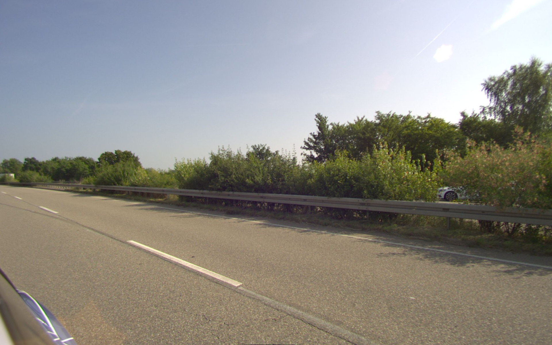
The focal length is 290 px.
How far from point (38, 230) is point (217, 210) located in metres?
5.60

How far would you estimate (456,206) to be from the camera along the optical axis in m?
6.27

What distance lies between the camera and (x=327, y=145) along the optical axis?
109ft

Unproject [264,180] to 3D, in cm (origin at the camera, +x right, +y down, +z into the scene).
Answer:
(-30, 34, 1139)

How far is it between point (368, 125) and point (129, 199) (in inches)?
856

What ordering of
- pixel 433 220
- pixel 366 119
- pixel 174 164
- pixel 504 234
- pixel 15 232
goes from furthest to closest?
pixel 366 119 > pixel 174 164 > pixel 15 232 > pixel 433 220 > pixel 504 234

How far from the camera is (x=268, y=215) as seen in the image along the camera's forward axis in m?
9.75

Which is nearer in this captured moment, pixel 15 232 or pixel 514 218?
pixel 514 218

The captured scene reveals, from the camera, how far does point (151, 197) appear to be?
58.2 ft

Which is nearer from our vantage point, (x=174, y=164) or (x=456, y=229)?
(x=456, y=229)

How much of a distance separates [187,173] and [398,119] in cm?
2497

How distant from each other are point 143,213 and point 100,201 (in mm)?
8199

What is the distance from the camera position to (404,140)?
27736 mm

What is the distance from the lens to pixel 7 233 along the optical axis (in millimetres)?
7942

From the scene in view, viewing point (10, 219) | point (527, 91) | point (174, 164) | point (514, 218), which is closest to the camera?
point (514, 218)

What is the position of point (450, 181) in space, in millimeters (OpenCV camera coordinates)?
(4280, 239, 6877)

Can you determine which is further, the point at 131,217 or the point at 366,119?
the point at 366,119

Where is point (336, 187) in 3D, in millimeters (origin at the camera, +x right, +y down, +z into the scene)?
(1898, 455, 8424)

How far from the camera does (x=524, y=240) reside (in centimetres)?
577

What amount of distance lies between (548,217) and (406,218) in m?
2.77

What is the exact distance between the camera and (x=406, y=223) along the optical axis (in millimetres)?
7555

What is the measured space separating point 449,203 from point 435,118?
21531 mm

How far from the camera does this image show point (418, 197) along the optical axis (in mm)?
8053
